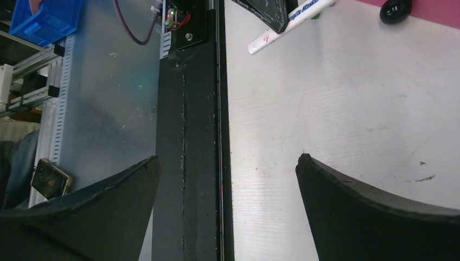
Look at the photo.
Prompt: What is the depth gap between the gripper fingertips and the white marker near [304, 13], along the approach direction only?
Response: Approximately 0.100 m.

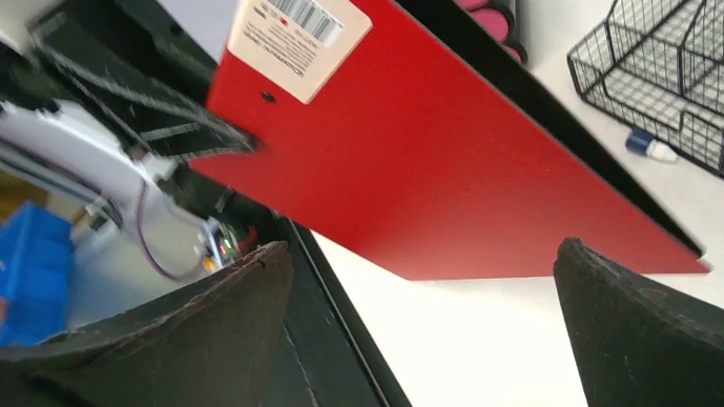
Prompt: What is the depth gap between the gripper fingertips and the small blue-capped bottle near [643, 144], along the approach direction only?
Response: Approximately 0.248 m.

